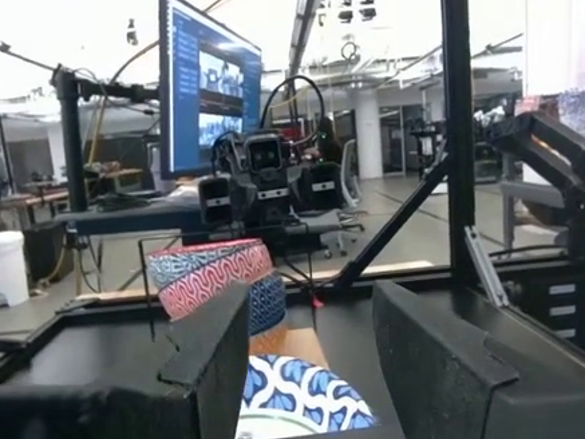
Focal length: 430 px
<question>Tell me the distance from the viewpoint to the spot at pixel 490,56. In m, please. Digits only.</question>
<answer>4.49</answer>
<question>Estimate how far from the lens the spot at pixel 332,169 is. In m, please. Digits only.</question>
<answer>0.59</answer>
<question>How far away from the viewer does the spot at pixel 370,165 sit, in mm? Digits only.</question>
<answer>4912</answer>
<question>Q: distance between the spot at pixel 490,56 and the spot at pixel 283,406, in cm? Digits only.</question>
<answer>497</answer>
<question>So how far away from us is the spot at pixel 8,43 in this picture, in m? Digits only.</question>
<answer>3.74</answer>
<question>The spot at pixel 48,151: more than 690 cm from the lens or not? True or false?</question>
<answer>False.</answer>
